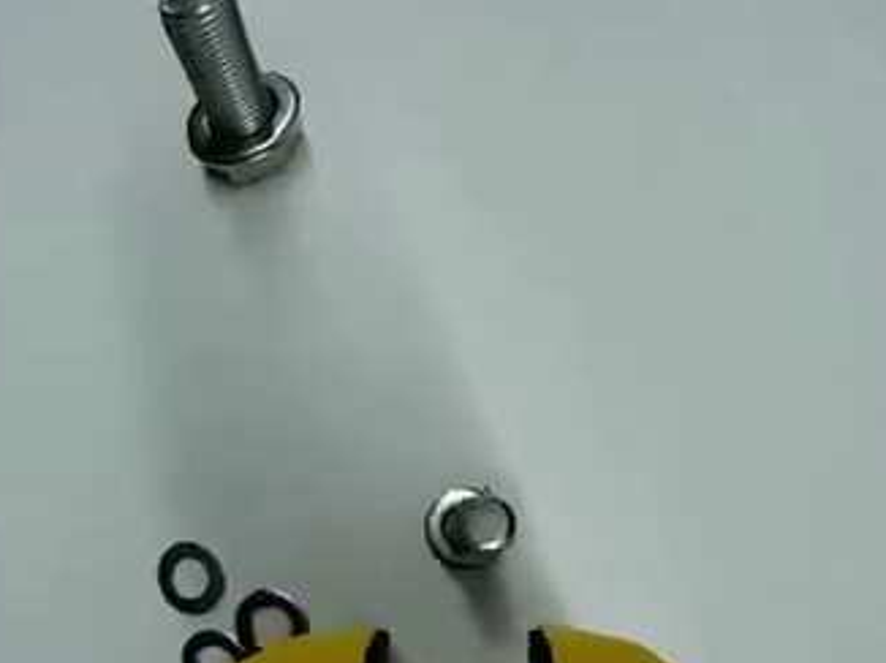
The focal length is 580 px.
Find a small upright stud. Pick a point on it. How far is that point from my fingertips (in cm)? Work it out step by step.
Where the fingertips would meet: at (483, 613), depth ≈ 12.8 cm
Small upright stud: at (471, 528), depth ≈ 13.9 cm
Forward = object depth − fingertip depth = 13.9 − 12.8 = 1.1 cm
Right of the fingertips ≈ -0.2 cm
Down from the fingertips ≈ -1.8 cm
Distance = √(forward² + right² + down²) = √(1.1² + (-0.2)² + (-1.8)²) = 2.1 cm
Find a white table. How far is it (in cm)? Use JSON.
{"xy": [751, 224], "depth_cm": 16.4}
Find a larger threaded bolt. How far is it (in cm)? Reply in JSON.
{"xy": [218, 69], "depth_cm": 12.7}
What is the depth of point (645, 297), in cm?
15.7
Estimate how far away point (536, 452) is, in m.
0.145
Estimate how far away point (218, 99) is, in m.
0.138
